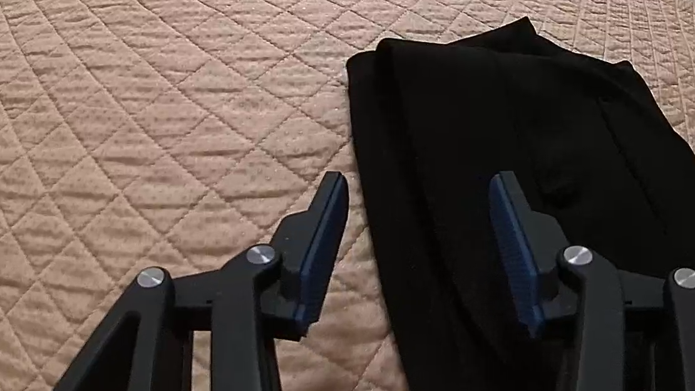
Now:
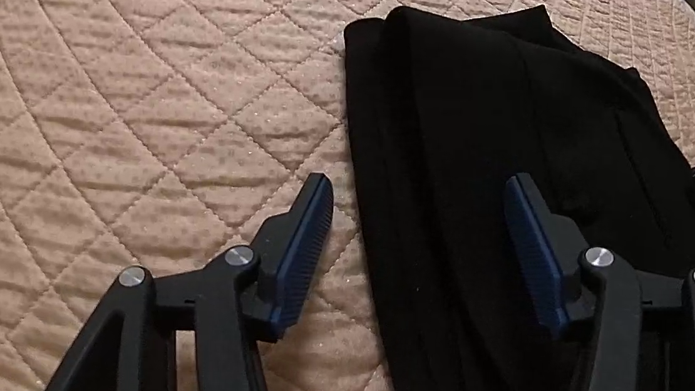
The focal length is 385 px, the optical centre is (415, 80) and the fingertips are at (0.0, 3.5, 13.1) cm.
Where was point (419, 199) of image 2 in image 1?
[411, 196]
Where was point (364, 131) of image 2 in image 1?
[366, 147]
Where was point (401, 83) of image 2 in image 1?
[391, 104]
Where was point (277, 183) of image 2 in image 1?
[298, 192]
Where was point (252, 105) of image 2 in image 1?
[274, 134]
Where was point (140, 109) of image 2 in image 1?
[183, 145]
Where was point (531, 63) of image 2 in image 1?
[512, 73]
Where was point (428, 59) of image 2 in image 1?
[413, 83]
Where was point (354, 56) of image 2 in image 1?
[355, 85]
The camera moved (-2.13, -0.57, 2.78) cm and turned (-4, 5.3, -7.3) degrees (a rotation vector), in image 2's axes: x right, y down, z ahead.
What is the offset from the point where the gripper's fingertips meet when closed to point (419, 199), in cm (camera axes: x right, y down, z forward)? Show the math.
In image 1: (411, 196)
Lens distortion: small
Without the rotation = (411, 196) rotated by (4, -5.3, 7.3) degrees = (363, 164)
Parallax in x = 363 - 419 = -56 px
Pixels from centre = 363 - 415 = -52 px
Depth = (focal length * move right - pixels from centre * move ahead) / parallax = (385 * (-2.13) - (-52) * 2.78) / (-56) = (-820.05 - (-144.56)) / (-56) = -675.49 / (-56) = 12.1 cm
Right of the camera ~ 0.1 cm
Down from the camera ~ 3.9 cm
From the fingertips = (right, down, depth) - fingertips = (0.1, 3.9, 12.1) - (0.0, 3.5, 13.1) = (0.1, 0.4, -1.0) cm
Between the fingers? yes
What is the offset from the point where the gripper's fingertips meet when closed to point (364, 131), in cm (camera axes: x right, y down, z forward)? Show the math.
In image 1: (366, 147)
Lens distortion: small
Without the rotation = (366, 147) rotated by (4, -5.3, 7.3) degrees = (323, 111)
Parallax in x = 323 - 364 = -41 px
Pixels from centre = 323 - 415 = -92 px
Depth = (focal length * move right - pixels from centre * move ahead) / parallax = (385 * (-2.13) - (-92) * 2.78) / (-41) = (-820.05 - (-255.76)) / (-41) = -564.29 / (-41) = 13.8 cm
Right of the camera = (x - centre x) * depth / focal length = (364 - 415) * 13.8 / 385 = -1.8 cm
Down from the camera = (y - centre y) * depth / focal length = (131 - 80) * 13.8 / 385 = 1.8 cm
From the fingertips = (right, down, depth) - fingertips = (-1.8, 1.8, 13.8) - (0.0, 3.5, 13.1) = (-1.8, -1.7, 0.7) cm
Between the fingers? maybe
